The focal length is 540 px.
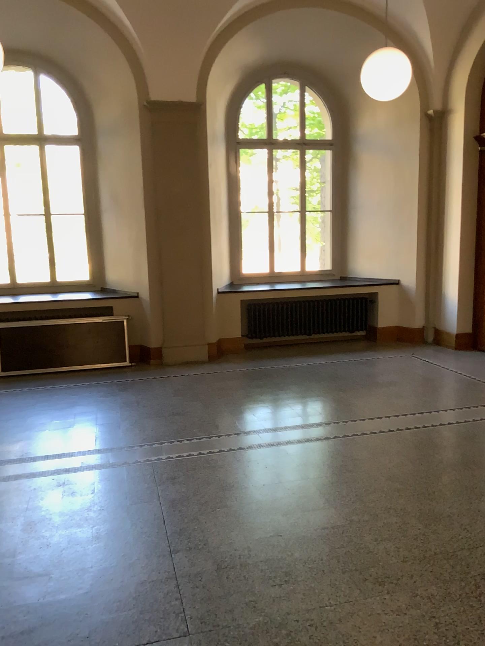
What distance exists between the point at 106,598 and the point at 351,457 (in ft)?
6.75

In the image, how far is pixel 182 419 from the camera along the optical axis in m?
4.87

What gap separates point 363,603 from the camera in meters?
2.38

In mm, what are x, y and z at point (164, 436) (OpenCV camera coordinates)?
(-638, 998, 4441)

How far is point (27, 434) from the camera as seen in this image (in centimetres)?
448

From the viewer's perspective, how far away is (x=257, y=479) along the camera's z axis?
3604 millimetres

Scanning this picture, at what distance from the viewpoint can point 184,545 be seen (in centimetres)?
285

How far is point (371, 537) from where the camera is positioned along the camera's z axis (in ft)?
9.45

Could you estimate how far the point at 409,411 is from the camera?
484cm

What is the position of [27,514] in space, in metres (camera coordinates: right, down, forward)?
(-1.28, 1.19, 3.21)

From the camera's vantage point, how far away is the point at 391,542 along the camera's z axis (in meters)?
2.83

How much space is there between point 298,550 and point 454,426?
2217mm

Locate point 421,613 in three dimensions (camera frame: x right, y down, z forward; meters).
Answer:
(0.77, 1.28, 2.31)

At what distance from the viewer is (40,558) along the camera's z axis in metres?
2.78

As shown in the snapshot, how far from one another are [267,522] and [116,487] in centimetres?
109
